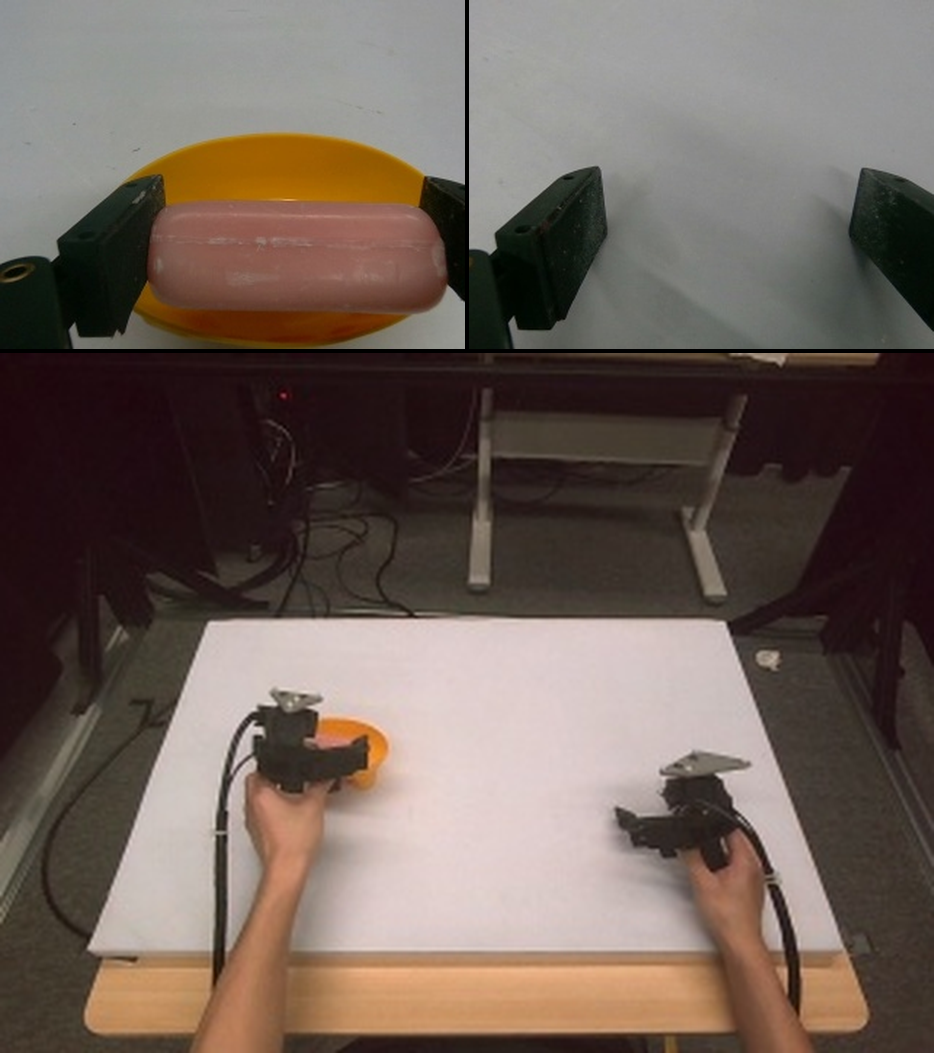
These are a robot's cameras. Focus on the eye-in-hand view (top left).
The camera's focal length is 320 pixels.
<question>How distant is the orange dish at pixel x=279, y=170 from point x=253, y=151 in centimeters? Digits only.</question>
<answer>1.3</answer>
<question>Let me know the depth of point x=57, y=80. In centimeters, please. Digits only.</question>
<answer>22.1</answer>
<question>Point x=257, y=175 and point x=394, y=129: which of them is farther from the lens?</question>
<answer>point x=394, y=129</answer>
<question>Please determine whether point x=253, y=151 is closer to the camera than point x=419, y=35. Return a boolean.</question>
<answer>True</answer>
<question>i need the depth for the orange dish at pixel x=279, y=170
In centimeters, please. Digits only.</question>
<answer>12.9</answer>
